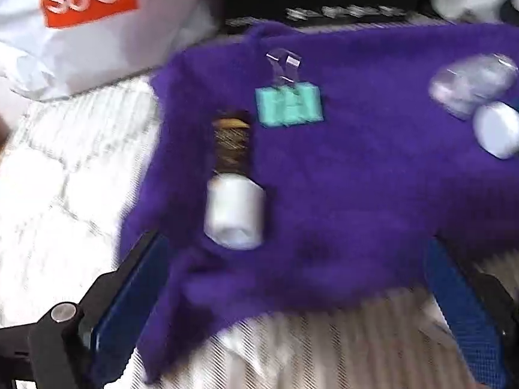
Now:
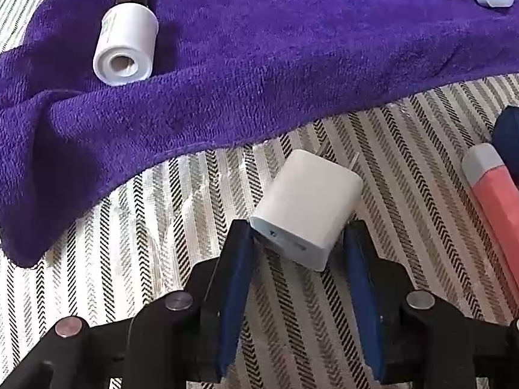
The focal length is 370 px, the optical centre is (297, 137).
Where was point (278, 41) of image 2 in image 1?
[361, 216]
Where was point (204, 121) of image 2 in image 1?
[304, 300]
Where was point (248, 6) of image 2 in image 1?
[336, 172]
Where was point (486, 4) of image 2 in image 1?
out of view
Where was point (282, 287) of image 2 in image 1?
out of view
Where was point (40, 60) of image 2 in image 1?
[164, 227]
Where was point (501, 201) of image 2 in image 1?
hidden
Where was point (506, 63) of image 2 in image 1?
out of view
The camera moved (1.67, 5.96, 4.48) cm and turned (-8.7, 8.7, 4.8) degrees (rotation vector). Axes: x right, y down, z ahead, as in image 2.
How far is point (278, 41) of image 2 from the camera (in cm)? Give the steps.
Match in image 1: (361, 216)
Lens distortion: small
Corrected for the turn = (361, 216) rotated by (8.7, -8.7, -4.8) degrees = (307, 155)
Parallax in y = 155 - 41 = 114 px
Pixels from centre = 155 - 137 = 18 px
Depth = (focal length · move down - pixels from centre · move ahead) / parallax = (370 · 5.96 - 18 · 4.48) / 114 = (2205.2 - 80.64) / 114 = 2124.56 / 114 = 18.6 cm
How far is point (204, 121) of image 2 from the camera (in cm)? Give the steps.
Match in image 1: (304, 300)
Lens distortion: too large to triangulate
Estimated depth ≈ 13.2 cm
